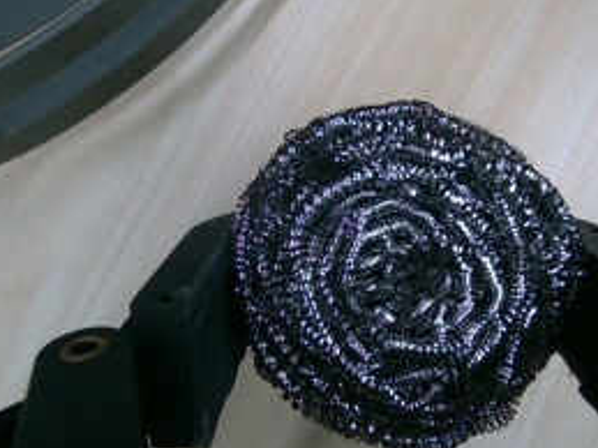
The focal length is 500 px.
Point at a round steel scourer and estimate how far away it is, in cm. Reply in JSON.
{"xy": [409, 245], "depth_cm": 7.7}
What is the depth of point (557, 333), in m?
0.081
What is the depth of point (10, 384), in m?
0.148
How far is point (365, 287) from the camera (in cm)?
7.7
